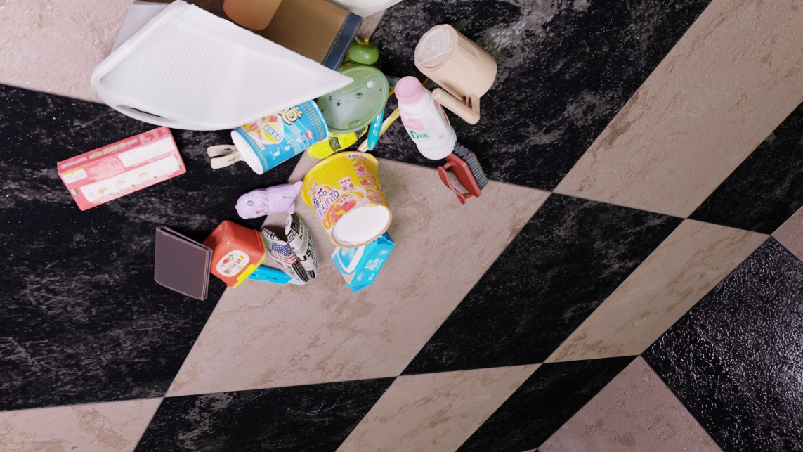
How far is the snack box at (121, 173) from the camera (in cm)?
88.2
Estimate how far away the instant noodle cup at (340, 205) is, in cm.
106.4
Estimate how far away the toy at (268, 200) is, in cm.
104.0
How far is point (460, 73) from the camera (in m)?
0.927
